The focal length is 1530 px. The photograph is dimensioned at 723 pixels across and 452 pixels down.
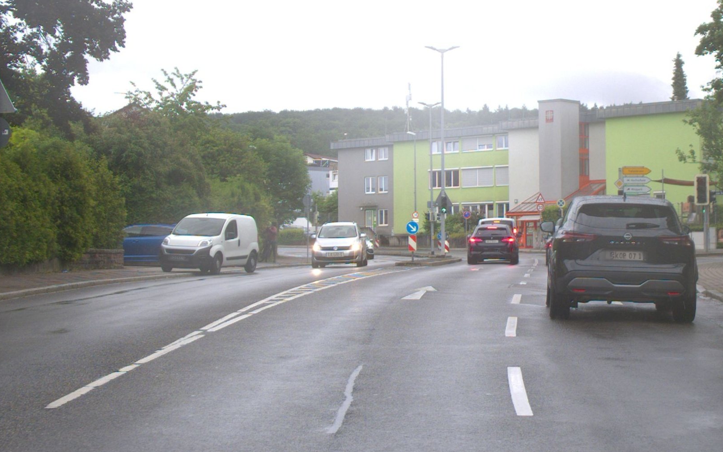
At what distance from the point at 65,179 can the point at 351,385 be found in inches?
1020

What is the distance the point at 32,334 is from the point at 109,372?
453cm

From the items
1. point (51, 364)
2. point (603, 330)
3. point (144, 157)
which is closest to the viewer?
point (51, 364)

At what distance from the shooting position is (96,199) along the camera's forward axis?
1545 inches

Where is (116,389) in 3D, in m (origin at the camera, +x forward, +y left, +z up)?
(11.77, 1.87, -1.24)

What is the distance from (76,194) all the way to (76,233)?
43.3 inches

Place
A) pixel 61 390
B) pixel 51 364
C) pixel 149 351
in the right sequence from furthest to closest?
pixel 149 351
pixel 51 364
pixel 61 390

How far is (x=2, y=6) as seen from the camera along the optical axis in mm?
34774

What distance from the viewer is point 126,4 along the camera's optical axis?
36.5 meters

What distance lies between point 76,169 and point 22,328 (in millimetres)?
21183

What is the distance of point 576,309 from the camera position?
1875 centimetres

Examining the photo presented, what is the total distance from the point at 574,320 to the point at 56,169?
21250 millimetres

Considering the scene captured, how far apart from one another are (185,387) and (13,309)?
36.9ft

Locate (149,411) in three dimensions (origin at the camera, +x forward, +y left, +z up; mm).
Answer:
(10675, 1469, -1275)

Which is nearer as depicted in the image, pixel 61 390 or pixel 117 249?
pixel 61 390

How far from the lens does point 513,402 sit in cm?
1114

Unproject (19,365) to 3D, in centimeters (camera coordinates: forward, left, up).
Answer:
(1401, 311, -126)

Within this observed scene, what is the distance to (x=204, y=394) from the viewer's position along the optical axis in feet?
37.9

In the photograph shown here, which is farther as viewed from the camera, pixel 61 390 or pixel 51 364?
pixel 51 364

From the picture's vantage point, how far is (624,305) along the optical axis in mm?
18683

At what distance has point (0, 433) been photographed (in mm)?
9780

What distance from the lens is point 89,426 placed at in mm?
9885

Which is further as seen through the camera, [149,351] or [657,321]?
[657,321]
